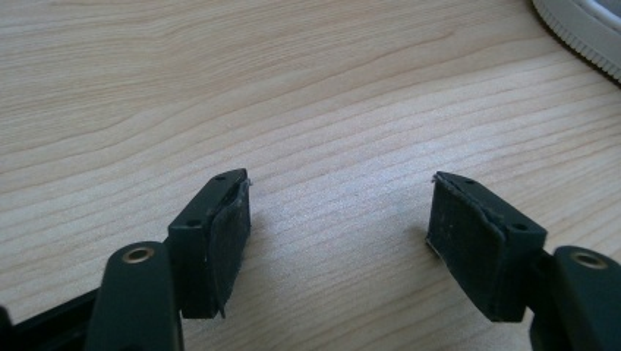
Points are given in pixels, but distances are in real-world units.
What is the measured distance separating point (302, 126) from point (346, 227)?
1.82 inches

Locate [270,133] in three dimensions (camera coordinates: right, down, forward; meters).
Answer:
(-0.016, -0.017, 0.128)

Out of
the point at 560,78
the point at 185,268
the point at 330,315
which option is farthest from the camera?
the point at 560,78

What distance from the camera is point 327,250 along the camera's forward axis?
10.4cm

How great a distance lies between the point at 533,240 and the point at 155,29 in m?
0.180

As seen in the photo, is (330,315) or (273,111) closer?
(330,315)

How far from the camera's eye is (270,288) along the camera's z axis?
0.098 meters

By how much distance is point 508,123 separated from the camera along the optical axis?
13.1cm

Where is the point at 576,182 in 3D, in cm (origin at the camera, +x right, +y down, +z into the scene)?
(9.9, 0.2, 11.7)

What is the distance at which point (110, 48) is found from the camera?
0.502 feet

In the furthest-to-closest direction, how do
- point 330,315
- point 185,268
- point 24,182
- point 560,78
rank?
point 560,78
point 24,182
point 330,315
point 185,268

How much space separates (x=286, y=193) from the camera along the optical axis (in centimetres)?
11.5

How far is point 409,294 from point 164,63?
0.142 meters

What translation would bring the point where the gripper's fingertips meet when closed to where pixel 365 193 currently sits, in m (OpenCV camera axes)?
(0.010, -0.001, 0.001)

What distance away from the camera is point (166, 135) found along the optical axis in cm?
12.7

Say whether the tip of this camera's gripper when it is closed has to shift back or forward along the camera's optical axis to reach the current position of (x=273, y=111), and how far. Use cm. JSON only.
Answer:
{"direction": "forward", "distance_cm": 2.0}

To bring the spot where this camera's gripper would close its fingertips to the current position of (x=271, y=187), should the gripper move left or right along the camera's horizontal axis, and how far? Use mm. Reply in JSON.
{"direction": "left", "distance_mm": 24}

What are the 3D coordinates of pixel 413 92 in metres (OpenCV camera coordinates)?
(0.045, -0.037, 0.140)

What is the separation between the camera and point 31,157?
12.1cm

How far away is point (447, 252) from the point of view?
0.085m

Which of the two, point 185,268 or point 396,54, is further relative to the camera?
point 396,54

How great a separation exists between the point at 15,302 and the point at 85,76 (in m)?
0.097

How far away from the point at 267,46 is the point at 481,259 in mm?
131

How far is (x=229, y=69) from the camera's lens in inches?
5.75

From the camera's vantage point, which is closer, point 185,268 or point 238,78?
point 185,268

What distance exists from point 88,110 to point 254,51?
0.250 ft

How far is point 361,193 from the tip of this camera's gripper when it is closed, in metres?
0.009
